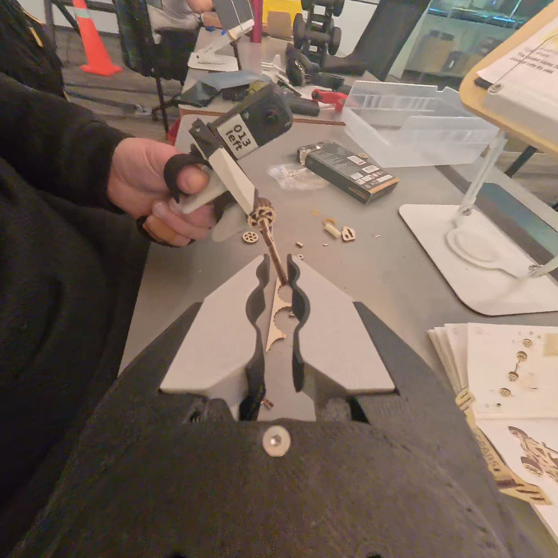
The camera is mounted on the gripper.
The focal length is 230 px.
In camera coordinates, the spot at pixel x=266, y=208 has a depth of 16 cm.
distance from the spot at pixel x=87, y=416 to the spot at pixel x=452, y=1 is roughly 596 cm
Looking at the spot at pixel x=87, y=416 and the spot at pixel x=452, y=1, the one further back is the spot at pixel x=452, y=1.
In this photo, of the spot at pixel x=93, y=257 and the spot at pixel x=532, y=7, the one closer to the camera is the spot at pixel x=93, y=257.
From the viewpoint of this photo, the spot at pixel x=451, y=22 is 360 cm away.
Seen from the camera, the spot at pixel x=306, y=445 lies at a depth of 5 cm.
